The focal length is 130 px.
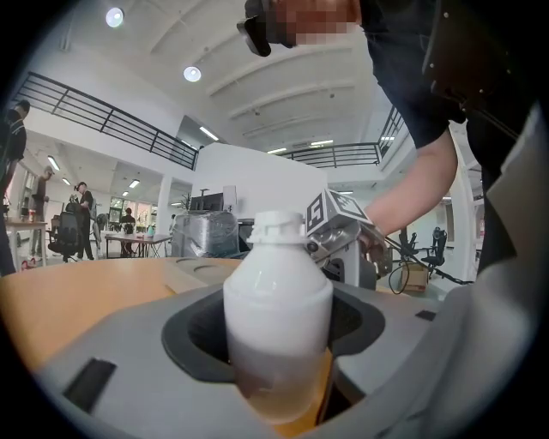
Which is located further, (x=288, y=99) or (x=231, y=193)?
(x=288, y=99)

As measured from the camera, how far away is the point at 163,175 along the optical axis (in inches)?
168.18

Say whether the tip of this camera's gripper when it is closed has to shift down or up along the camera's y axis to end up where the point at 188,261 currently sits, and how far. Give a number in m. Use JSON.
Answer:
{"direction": "down", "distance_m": 0.121}

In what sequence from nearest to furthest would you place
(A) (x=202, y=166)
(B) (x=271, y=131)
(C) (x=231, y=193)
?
(C) (x=231, y=193), (A) (x=202, y=166), (B) (x=271, y=131)

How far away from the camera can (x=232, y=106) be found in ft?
20.118

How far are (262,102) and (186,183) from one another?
5953mm

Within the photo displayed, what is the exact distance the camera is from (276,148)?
966.6 centimetres

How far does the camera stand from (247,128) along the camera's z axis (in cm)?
797.6

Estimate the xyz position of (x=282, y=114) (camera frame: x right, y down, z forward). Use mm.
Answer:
(520, -6299, 6694)

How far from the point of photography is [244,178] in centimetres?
427.9

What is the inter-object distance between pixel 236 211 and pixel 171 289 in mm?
4006

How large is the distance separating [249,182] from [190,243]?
10.015ft

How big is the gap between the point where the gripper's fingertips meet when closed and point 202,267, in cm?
40.7

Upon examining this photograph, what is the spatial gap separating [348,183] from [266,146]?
7606mm

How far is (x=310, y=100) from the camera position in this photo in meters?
5.523

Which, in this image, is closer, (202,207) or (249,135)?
(202,207)

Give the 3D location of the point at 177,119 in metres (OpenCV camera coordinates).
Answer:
(-4.667, -4.739, 4.499)

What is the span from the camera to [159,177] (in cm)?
438.2

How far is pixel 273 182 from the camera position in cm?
384.6

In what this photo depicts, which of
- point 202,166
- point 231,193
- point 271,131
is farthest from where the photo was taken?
point 271,131

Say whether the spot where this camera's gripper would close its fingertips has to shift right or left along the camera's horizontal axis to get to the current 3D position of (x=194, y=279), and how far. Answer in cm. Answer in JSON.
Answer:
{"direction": "left", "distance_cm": 23.0}

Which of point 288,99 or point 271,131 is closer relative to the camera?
point 288,99

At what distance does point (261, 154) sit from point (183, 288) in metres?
4.485

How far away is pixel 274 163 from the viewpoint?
390.2cm

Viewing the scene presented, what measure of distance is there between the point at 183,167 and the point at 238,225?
4.935m

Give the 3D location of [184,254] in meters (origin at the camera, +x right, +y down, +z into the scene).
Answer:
(-1.250, 0.524, 1.563)

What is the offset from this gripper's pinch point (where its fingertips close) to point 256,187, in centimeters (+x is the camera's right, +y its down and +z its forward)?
(-56.1, -100.4, 394.3)
